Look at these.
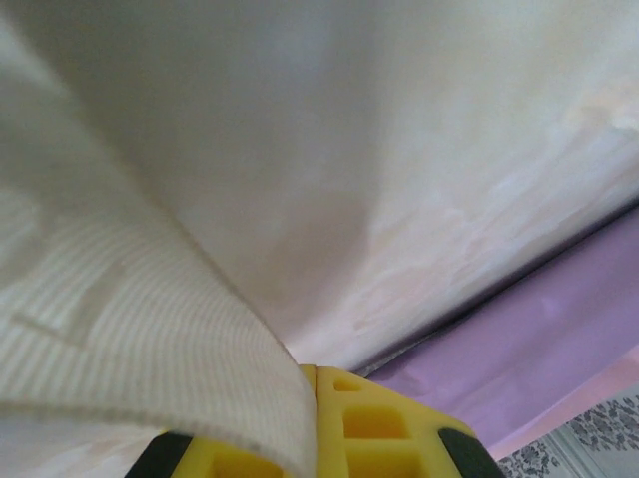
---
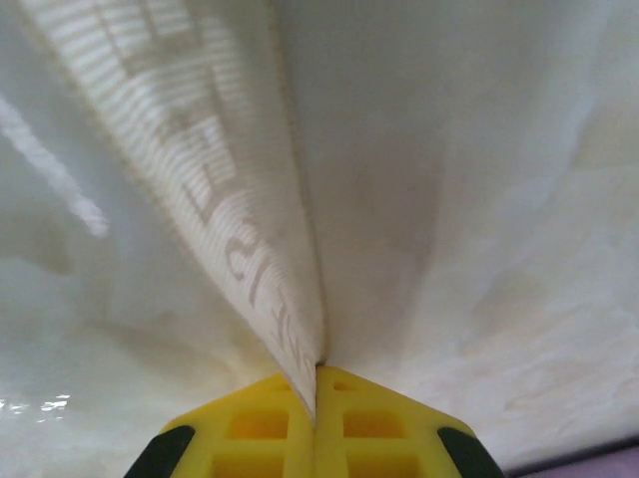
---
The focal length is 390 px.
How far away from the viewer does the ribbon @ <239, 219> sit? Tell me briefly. Close to 0.056m.
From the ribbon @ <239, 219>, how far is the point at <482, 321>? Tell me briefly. About 0.063m.
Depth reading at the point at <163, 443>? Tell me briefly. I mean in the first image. Roughly 0.059m.
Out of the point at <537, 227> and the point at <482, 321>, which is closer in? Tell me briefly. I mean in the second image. The point at <537, 227>.
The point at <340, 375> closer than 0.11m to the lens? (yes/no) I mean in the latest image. Yes
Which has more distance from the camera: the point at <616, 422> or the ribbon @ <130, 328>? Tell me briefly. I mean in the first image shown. The point at <616, 422> lies farther out.
